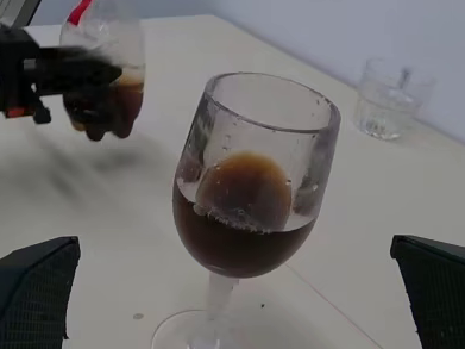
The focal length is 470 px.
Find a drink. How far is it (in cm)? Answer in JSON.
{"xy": [238, 226], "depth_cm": 19.2}
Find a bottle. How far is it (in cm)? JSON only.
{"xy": [104, 26], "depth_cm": 36.2}
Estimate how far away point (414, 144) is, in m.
0.575
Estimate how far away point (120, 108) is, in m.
0.400
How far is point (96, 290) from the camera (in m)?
0.320
